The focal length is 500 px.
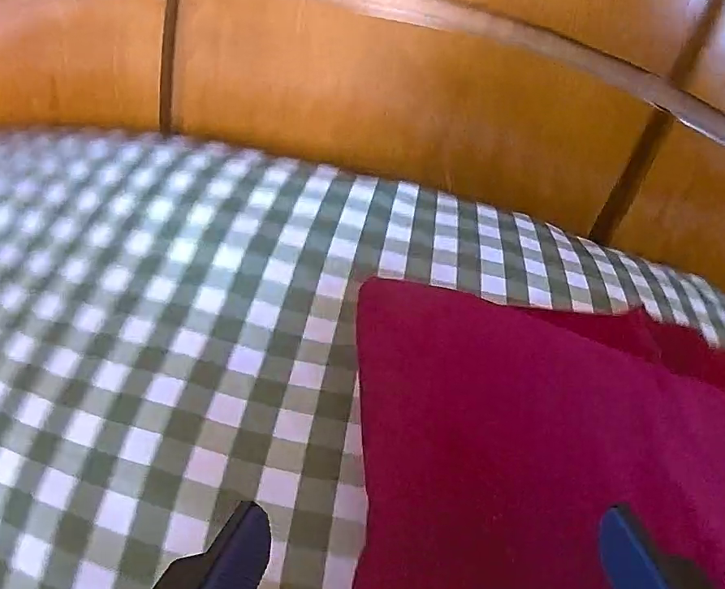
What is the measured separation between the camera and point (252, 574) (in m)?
0.092

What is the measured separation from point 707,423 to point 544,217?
0.239 metres

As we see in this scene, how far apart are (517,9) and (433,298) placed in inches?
9.27

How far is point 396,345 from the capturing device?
21.0cm

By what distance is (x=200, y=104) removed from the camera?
15.54 inches

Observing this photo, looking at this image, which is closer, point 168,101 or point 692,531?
point 692,531

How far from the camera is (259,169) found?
0.336 metres

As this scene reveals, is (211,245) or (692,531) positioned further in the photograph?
(211,245)

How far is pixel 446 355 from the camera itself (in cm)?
20.7

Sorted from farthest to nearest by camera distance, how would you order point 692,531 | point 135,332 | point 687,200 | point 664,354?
point 687,200, point 664,354, point 135,332, point 692,531

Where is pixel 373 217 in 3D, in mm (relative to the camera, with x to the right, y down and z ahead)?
(6, -48, 313)

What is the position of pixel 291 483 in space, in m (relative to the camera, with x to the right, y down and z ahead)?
(-0.028, 0.071, 0.181)

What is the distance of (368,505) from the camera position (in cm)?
16.1

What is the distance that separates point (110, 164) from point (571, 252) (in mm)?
338

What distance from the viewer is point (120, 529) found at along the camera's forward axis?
0.154 meters

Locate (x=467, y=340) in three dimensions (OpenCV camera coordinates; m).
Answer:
(0.045, 0.020, 0.213)

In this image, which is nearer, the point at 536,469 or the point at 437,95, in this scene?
the point at 536,469

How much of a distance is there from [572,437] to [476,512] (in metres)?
0.057

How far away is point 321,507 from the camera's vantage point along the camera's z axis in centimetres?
17.4

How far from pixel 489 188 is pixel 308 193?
15.9 cm

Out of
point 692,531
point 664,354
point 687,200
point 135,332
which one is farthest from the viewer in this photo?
point 687,200

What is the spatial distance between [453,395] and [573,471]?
57mm

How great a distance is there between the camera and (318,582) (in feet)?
0.498
